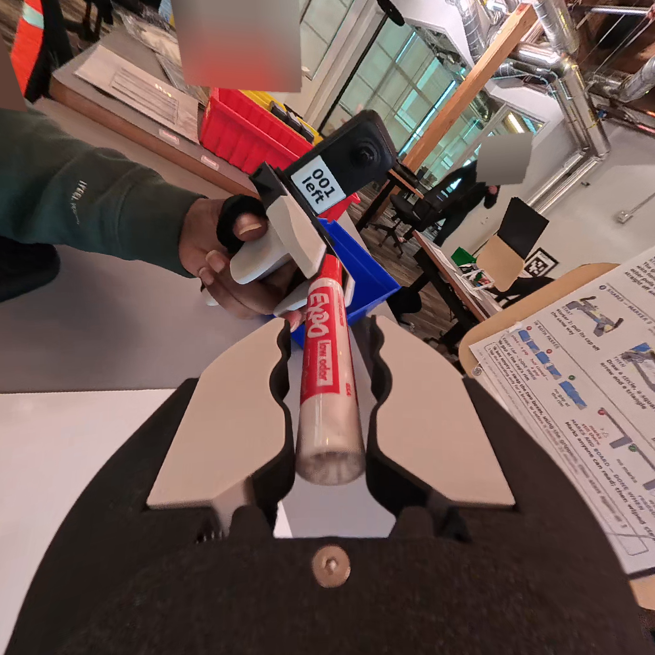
1. What depth does the camera see the spot at (537, 35) at? Reply in plain English.
Around 397.6cm.
2. What's the camera depth reading for the spot at (392, 424)? Reply in plain English.
Maybe 7.7cm.
3. please estimate depth for the spot at (200, 256)
Reply in plain English.
About 25.3cm.
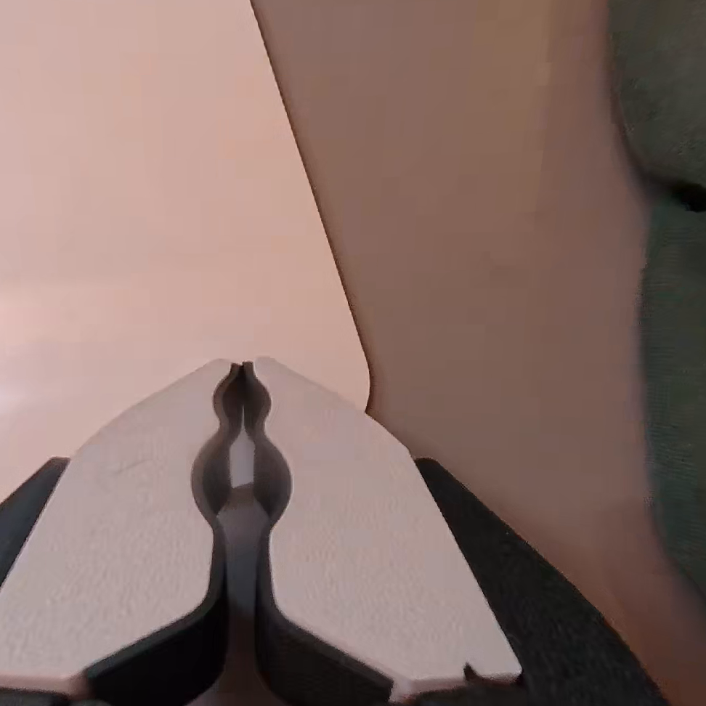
4. What depth does the camera see the spot at (461, 333) at? Reply in plain English.
Around 16.0cm.
5. What's the camera depth reading for the spot at (327, 206)? Reply in plain English.
Maybe 16.1cm.
6. please estimate depth for the spot at (433, 179)
Reply in plain English.
About 16.8cm.
